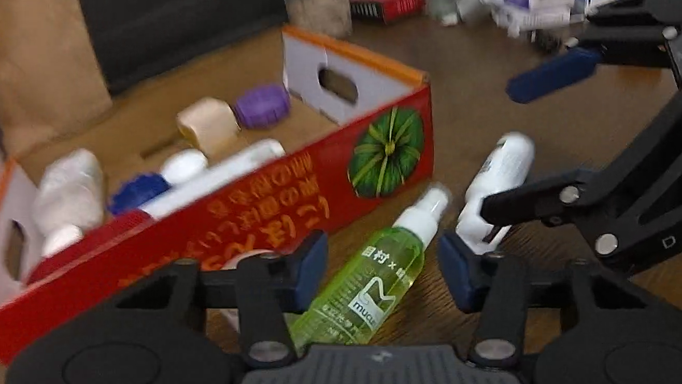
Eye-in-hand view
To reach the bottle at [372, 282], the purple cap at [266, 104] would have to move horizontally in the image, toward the right.
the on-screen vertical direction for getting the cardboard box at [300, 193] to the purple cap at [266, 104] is up
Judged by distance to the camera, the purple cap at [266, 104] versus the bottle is farther.
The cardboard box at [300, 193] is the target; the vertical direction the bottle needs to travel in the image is up.
